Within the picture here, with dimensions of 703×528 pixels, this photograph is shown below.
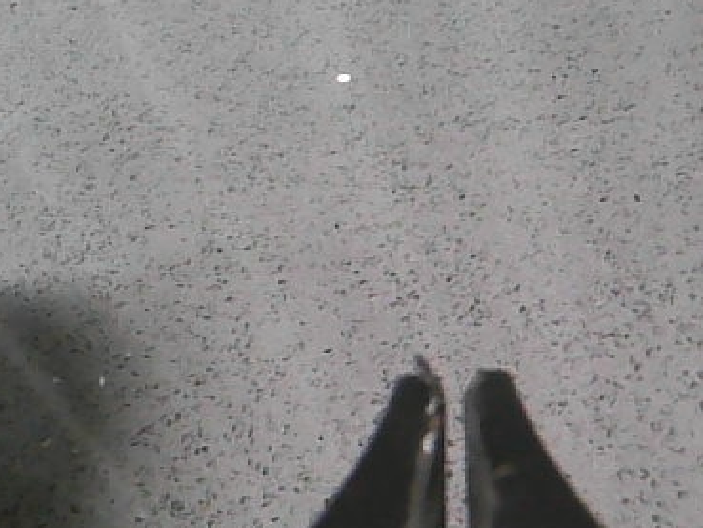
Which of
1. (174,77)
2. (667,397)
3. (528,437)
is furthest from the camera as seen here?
(174,77)

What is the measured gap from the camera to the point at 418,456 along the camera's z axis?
0.092 m

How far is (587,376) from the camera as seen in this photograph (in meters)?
0.275

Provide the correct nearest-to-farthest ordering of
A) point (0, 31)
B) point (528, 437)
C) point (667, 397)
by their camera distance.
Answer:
point (528, 437), point (667, 397), point (0, 31)

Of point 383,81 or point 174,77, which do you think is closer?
point 383,81

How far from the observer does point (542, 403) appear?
27.4cm

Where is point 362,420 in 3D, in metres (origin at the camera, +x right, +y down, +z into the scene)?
(0.004, 0.047, 0.287)

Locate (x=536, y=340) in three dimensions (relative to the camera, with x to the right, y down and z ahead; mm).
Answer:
(58, 24, 290)

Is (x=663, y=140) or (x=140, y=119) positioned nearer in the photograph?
(x=663, y=140)

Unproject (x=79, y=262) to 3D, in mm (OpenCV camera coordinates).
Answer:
(-105, -1, 376)

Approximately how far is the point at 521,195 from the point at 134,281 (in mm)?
147

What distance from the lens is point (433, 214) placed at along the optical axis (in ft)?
1.117

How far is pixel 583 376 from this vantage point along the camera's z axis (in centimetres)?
27.6

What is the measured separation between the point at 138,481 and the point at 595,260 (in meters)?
0.159

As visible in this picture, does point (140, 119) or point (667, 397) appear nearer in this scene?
point (667, 397)

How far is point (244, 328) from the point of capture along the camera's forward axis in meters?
0.327

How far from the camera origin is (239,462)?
0.290m

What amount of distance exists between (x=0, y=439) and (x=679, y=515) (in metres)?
0.213

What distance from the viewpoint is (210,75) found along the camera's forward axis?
17.62 inches

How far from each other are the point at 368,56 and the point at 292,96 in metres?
0.040

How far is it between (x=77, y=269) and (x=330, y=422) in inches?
5.35

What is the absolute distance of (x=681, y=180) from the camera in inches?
12.56

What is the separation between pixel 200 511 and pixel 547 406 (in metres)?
0.104
